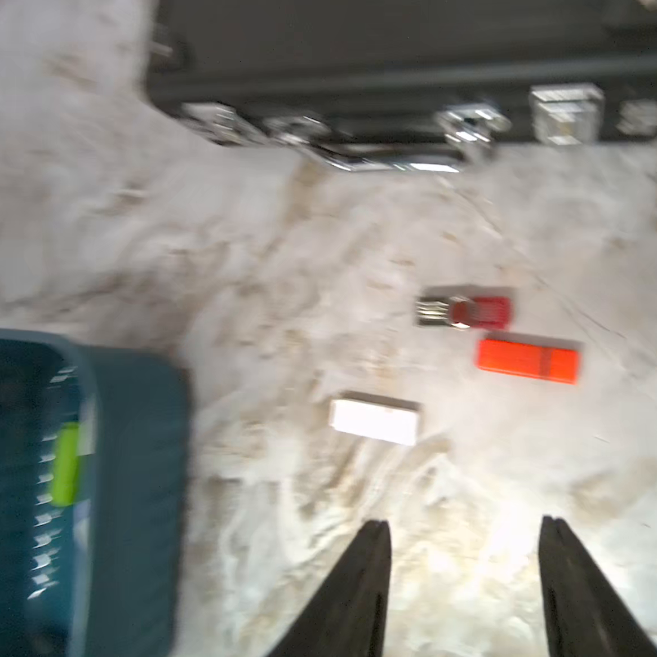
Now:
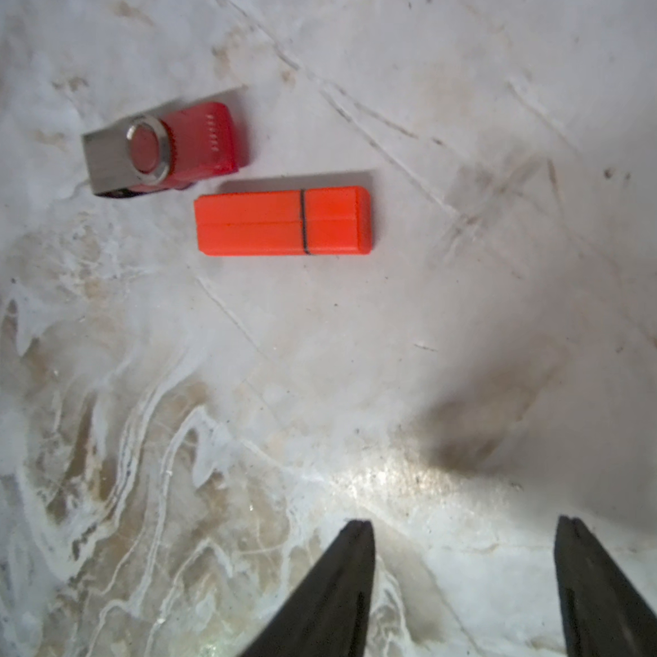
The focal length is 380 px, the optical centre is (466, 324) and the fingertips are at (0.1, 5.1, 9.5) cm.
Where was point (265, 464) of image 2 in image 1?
[481, 495]
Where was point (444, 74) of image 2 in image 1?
[626, 305]
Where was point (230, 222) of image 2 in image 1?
[500, 356]
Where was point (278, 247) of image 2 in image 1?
[525, 372]
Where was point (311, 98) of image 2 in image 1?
[551, 300]
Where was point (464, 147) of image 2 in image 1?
[634, 340]
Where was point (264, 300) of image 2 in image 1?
[501, 397]
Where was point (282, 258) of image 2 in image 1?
[524, 378]
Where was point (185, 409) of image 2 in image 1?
[430, 454]
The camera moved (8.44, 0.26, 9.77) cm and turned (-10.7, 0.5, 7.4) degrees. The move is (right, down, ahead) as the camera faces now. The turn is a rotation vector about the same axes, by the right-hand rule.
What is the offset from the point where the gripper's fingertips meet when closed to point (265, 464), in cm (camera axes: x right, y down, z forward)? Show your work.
Match in image 1: (481, 495)
Lens distortion: small
Corrected for the turn = (481, 495) rotated by (10.7, -0.5, -7.4) degrees = (493, 413)
Disparity in x = 493 - 265 = 228 px
Pixels from centre = 493 - 466 = 27 px
Depth = (focal length * move right - pixels from centre * move ahead) / disparity = (380 * 8.44 - 27 * 9.77) / 228 = (3207.2 - 263.79) / 228 = 2943.41 / 228 = 12.9 cm
Right of the camera ≈ -6.8 cm
Down from the camera ≈ 4.4 cm
Offset = (right, down, depth) - fingertips = (-6.8, 4.4, 12.9) - (0.1, 5.1, 9.5) = (-6.9, -0.7, 3.4) cm
Between the fingers? no
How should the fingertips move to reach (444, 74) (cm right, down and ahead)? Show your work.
Match in image 1: (626, 305)
Lens distortion: small
Corrected for the turn = (626, 305) rotated by (10.7, -0.5, -7.4) degrees = (619, 212)
Disparity in x = 619 - 444 = 175 px
Pixels from centre = 619 - 466 = 153 px
Depth = (focal length * move right - pixels from centre * move ahead) / disparity = (380 * 8.44 - 153 * 9.77) / 175 = (3207.2 - 1494.81) / 175 = 1712.39 / 175 = 9.8 cm
Right of the camera ≈ -0.6 cm
Down from the camera ≈ -6.0 cm
Offset = (right, down, depth) - fingertips = (-0.6, -6.0, 9.8) - (0.1, 5.1, 9.5) = (-0.7, -11.1, 0.3) cm
Between the fingers? no
